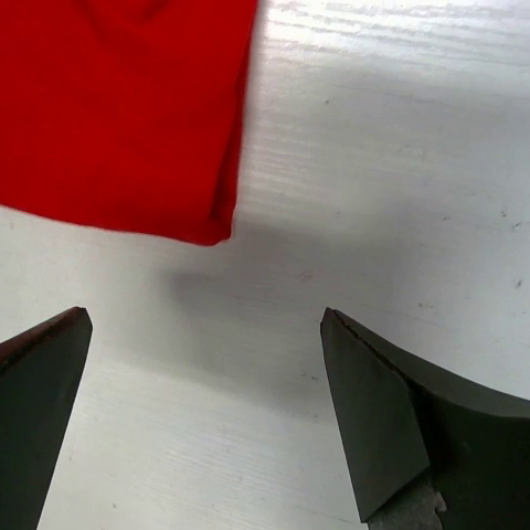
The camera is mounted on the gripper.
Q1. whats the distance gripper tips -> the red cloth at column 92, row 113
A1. 0.092 meters

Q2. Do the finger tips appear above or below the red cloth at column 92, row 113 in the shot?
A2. below

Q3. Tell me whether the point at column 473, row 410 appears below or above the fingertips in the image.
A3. below

